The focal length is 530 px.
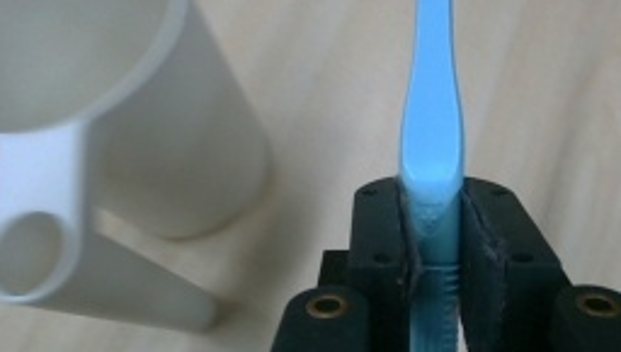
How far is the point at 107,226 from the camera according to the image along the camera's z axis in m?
0.242

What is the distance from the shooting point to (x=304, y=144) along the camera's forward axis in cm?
23.6

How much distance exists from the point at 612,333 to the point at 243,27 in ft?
0.788

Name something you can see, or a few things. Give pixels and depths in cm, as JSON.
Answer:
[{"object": "light blue toothbrush", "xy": [430, 125], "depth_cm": 9.1}]

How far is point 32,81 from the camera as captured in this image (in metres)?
0.187

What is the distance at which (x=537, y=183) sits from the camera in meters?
0.206

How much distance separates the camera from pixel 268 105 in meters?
0.248

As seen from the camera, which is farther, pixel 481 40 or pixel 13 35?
pixel 481 40

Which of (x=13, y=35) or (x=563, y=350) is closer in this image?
(x=563, y=350)

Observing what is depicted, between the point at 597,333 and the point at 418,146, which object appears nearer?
the point at 597,333

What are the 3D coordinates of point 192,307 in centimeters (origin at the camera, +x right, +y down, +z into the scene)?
(-3.9, 4.5, 18.6)

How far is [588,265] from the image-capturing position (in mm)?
189

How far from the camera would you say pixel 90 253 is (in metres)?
0.127

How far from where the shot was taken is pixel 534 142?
21.3 cm

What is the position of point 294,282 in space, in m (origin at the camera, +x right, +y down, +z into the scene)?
(-0.006, 0.043, 0.213)

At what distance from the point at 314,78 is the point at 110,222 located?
4.31 inches

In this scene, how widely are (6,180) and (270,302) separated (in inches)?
4.27

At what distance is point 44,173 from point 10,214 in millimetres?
12
